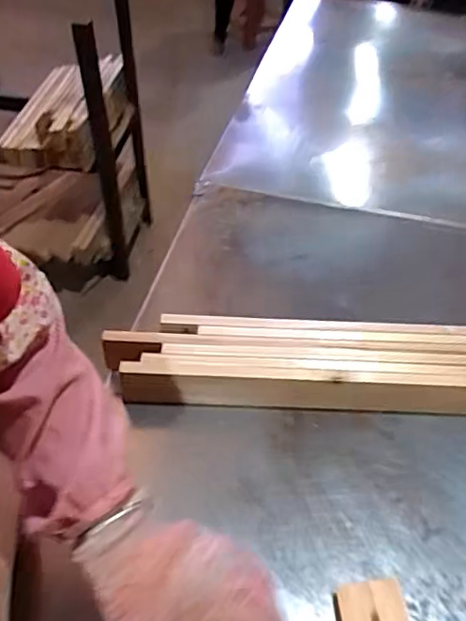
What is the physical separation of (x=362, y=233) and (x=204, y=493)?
49.9 centimetres

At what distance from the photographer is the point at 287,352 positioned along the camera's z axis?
2.243 feet

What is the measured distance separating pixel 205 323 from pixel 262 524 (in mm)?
249

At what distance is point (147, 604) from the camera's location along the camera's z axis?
0.398m

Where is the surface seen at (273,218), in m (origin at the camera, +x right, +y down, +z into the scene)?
(0.068, -0.154, 0.935)

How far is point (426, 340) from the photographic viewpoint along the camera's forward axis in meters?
0.683

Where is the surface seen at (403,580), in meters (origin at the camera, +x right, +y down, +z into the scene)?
(0.169, 0.266, 0.552)

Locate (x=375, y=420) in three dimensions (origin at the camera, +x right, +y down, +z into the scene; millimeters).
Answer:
(174, 134, 680)

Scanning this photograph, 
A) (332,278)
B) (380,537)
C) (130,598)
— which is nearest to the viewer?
(130,598)

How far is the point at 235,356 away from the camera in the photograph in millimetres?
680

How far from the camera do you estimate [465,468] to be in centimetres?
62.9

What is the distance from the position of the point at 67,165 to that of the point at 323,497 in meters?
1.212

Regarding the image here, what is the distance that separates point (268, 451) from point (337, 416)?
3.87 inches

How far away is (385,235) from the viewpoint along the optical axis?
0.897 meters

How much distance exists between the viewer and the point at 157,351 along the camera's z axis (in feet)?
2.278

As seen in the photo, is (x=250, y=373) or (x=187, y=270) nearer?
(x=250, y=373)

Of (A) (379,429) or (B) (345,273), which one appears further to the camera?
(B) (345,273)

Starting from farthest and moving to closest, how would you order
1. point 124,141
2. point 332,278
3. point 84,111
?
point 124,141, point 84,111, point 332,278

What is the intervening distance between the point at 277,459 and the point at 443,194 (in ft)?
2.247

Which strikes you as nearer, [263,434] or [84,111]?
[263,434]

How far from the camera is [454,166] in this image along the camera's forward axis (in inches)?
41.97

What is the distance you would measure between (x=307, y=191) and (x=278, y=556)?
25.81 inches

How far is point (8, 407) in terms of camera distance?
16.04 inches
